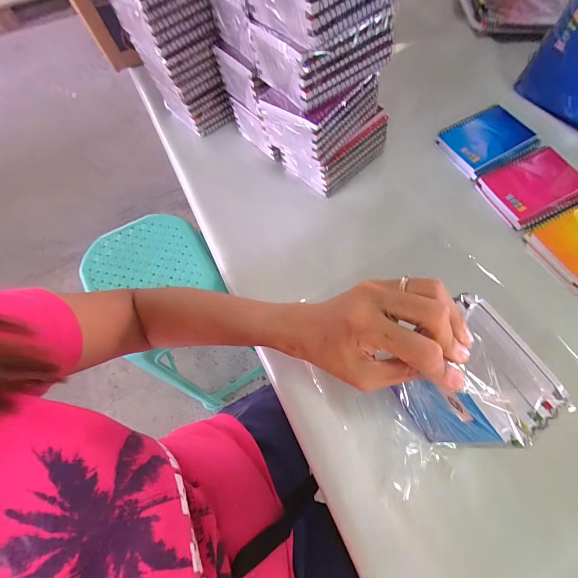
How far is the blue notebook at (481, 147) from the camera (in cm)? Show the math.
Edges: (450, 159), (521, 122)
Actual size ≈ 11.9 cm
Apparent size = √((521 - 450)² + (159 - 122)²) = 80 px
Focal length ≈ 290 px
Distance = focal length × actual size / apparent size = 290 × 11.9 / 80 = 43.1 cm
